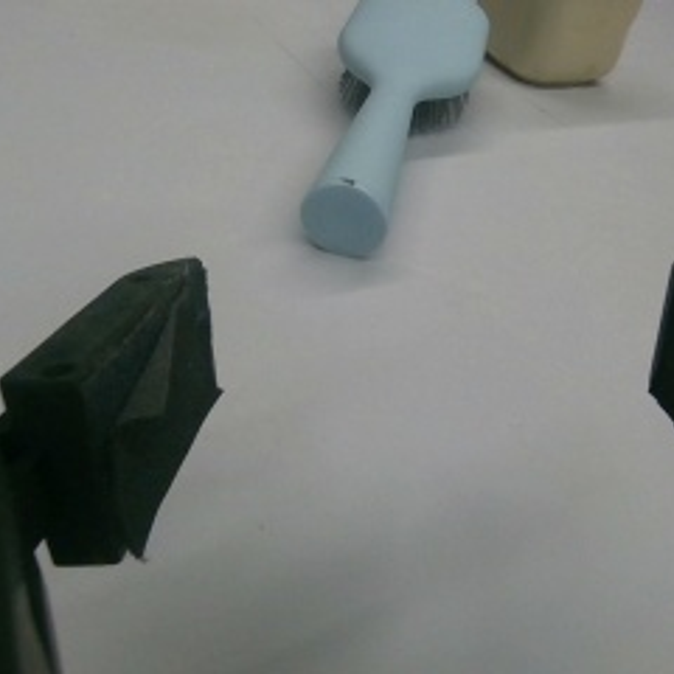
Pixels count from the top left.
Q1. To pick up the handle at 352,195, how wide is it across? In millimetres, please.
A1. 25 mm

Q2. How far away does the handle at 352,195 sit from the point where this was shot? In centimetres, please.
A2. 20.1 cm

